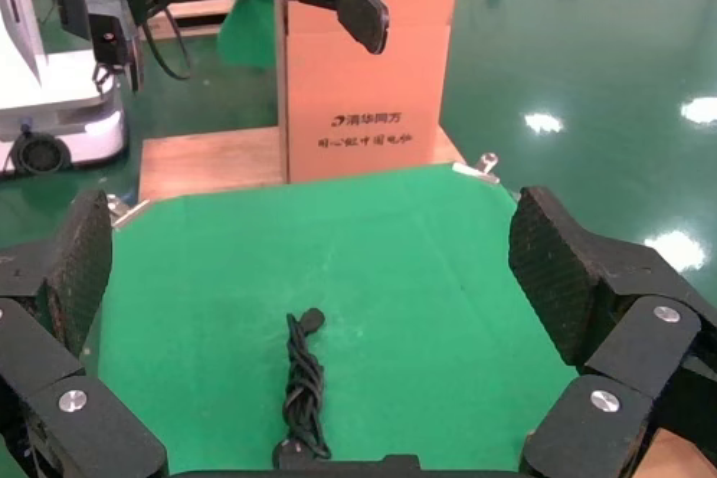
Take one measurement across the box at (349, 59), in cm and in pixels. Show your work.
True size ≈ 42.0 cm
Edge pixels: (278, 59), (445, 59)
Size in pixels = 445 - 278 = 167 px
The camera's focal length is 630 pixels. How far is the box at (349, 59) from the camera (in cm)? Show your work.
Depth = focal length * true size / size in pixels = 630 * 42.0 / 167 = 158.4 cm
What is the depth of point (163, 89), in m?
2.82
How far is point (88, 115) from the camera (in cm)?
231.2
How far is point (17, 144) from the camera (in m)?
2.26
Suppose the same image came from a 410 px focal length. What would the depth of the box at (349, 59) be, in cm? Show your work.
Depth = focal length * true size / size in pixels = 410 * 42.0 / 167 = 103.1 cm
